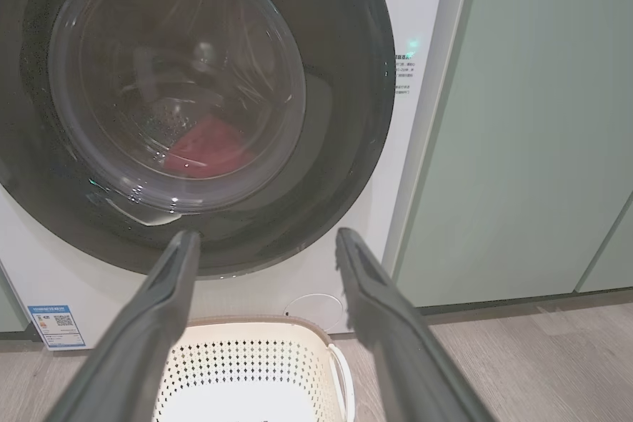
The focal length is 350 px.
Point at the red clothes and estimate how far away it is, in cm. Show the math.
Position in the image: (206, 150)
Edges: (187, 132), (222, 172)
Size in pixels = sqrt((222 - 187)^2 + (172 - 132)^2) = 53 px
Physical size: about 7.2 cm
Distance from the camera = focal length * physical size / size in pixels = 350 * 7.2 / 53 = 47.5 cm
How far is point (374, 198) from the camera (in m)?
0.518
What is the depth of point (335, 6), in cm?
36.2
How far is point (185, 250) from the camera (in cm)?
10.1
